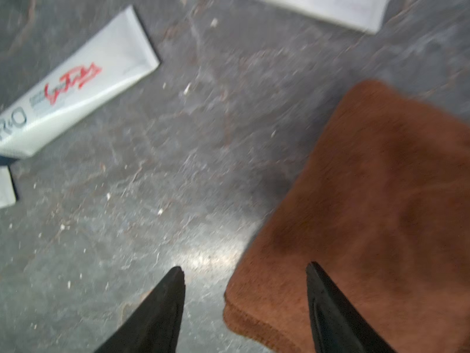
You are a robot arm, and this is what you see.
Query: To tap the white toothpaste tube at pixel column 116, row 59 on the edge nearest to the gripper, which edge should the gripper aim for, left or right as seen by the camera?
Result: right
Query: Splitting the image down the middle and listing items per half, on which half's list, right or left, does the white toothpaste tube appear?
Result: left
